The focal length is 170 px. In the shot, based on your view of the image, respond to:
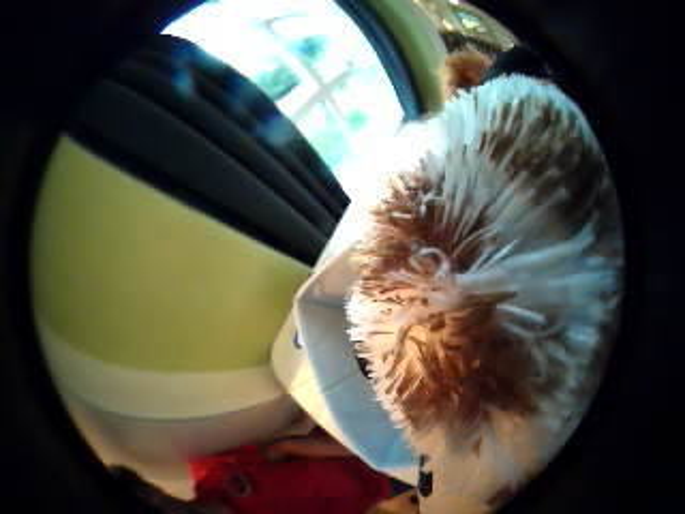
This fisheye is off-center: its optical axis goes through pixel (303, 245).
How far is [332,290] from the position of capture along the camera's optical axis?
0.817ft

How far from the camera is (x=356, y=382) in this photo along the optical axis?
18.1 cm

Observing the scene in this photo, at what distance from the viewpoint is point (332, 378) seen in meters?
0.170

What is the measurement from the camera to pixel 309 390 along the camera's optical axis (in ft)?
0.994

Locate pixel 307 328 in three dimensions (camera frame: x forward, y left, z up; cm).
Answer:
(20.8, -0.4, -11.1)

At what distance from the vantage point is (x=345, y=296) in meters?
0.271

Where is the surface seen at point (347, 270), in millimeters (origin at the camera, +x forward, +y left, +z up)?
(231, -62, -36)

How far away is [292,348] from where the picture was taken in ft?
1.263

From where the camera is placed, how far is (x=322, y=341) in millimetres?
208

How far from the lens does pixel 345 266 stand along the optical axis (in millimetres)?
224

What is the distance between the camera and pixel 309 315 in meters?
0.227
